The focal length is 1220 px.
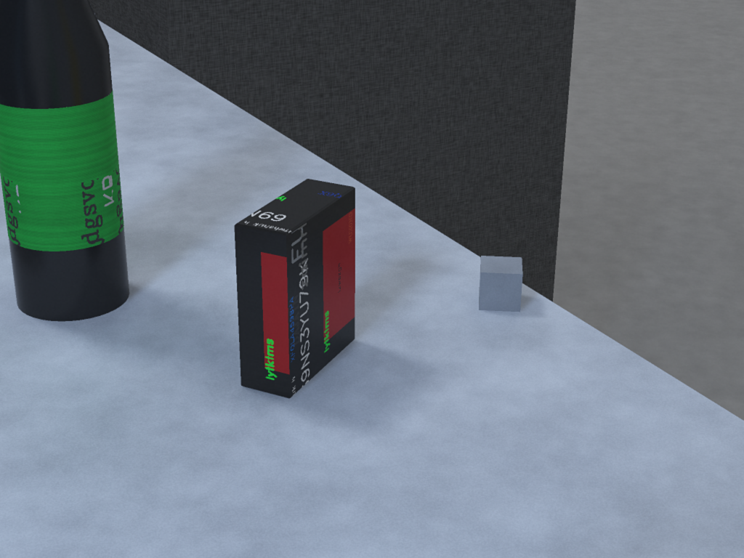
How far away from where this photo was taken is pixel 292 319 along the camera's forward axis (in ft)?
1.809

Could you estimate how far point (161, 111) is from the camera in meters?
0.979

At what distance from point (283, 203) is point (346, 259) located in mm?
48

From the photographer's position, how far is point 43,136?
0.594m

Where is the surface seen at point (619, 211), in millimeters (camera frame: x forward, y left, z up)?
(3253, -662, 182)

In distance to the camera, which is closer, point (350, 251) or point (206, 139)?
point (350, 251)

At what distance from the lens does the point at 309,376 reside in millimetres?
580

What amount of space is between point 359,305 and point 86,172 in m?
0.160

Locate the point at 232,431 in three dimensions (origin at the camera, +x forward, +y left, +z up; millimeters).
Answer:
(540, 62, -68)

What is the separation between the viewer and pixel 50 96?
587 mm

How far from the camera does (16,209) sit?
2.024 feet

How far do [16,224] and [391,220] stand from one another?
0.244 metres

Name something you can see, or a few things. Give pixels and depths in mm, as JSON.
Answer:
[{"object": "box", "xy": [296, 285], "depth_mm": 548}]

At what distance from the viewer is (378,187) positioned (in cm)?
164.0

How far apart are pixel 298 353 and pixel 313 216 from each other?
64mm

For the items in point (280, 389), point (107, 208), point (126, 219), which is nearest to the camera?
point (280, 389)

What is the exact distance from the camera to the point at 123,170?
0.851m

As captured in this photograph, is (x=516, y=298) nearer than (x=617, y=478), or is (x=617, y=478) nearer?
(x=617, y=478)
